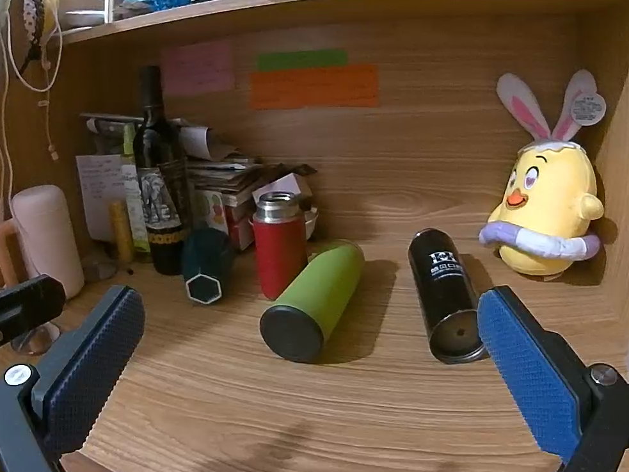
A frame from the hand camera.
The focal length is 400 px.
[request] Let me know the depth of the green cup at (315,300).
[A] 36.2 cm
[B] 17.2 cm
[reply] [A] 36.2 cm
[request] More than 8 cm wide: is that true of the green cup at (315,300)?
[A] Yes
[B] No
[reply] [B] No
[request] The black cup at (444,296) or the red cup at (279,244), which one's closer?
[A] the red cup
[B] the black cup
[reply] [B] the black cup
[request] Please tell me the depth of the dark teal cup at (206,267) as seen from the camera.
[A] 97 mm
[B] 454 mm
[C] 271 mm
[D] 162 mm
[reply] [B] 454 mm
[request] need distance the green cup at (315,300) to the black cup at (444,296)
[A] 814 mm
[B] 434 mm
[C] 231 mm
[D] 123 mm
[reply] [D] 123 mm
